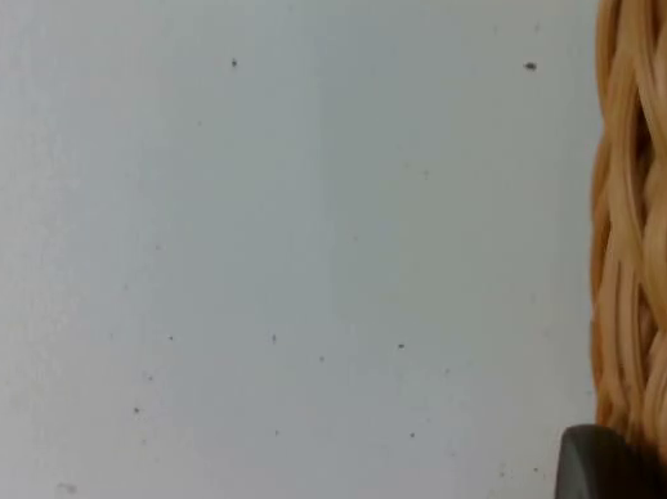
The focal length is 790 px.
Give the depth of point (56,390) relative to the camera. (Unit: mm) 135 millimeters
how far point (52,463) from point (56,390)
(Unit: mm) 13 millimeters
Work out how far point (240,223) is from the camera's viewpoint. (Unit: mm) 130 millimeters
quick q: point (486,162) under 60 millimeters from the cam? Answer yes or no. no
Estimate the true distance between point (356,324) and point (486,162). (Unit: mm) 35 millimeters
